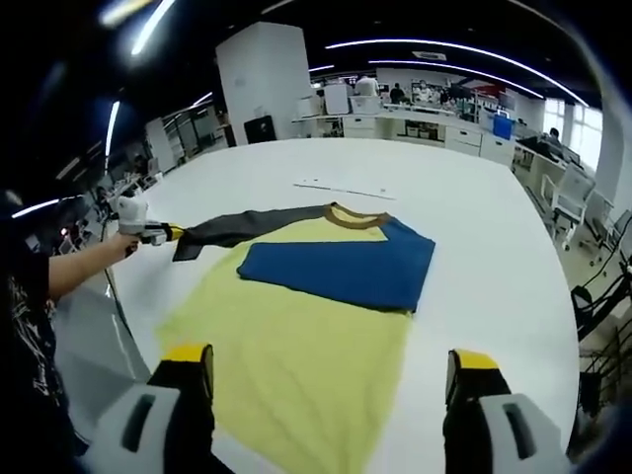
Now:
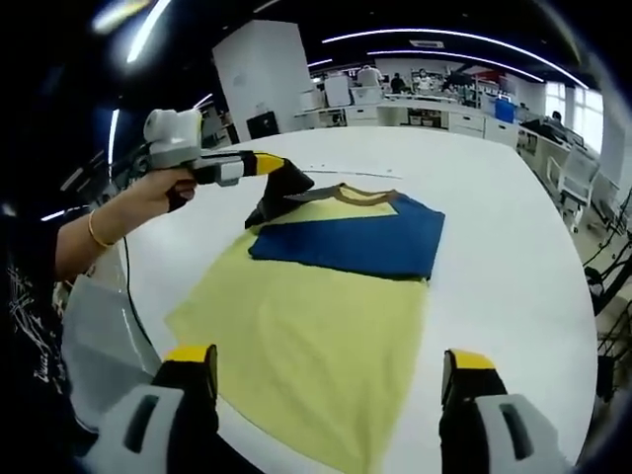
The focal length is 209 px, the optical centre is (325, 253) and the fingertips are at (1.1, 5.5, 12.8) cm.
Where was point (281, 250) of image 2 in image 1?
[269, 271]
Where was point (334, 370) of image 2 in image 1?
[316, 398]
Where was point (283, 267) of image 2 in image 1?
[270, 290]
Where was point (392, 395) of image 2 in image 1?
[371, 425]
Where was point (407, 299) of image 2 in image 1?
[391, 332]
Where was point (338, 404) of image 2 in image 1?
[318, 429]
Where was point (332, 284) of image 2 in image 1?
[317, 312]
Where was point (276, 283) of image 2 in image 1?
[261, 307]
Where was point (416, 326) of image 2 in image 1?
[398, 358]
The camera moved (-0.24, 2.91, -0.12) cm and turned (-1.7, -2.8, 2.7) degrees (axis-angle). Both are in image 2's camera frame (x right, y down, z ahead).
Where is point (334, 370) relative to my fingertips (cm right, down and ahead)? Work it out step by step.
Same point in image 1: (316, 398)
Lens distortion: too large to triangulate
Depth by eye ≈ 18.9 cm
Right of the camera ≈ 0.9 cm
Down from the camera ≈ 12.0 cm
Offset = (right, down, depth) - fingertips = (0.9, 12.0, 18.9) - (1.1, 5.5, 12.8) = (-0.2, 6.5, 6.1) cm
Between the fingers? no
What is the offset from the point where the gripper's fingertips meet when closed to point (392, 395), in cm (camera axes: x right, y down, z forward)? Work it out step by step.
Same point in image 1: (371, 425)
Lens distortion: too large to triangulate
Depth by eye ≈ 15.7 cm
Right of the camera ≈ 6.4 cm
Down from the camera ≈ 13.5 cm
Offset = (right, down, depth) - fingertips = (6.4, 13.5, 15.7) - (1.1, 5.5, 12.8) = (5.3, 8.0, 2.9) cm
Between the fingers? no
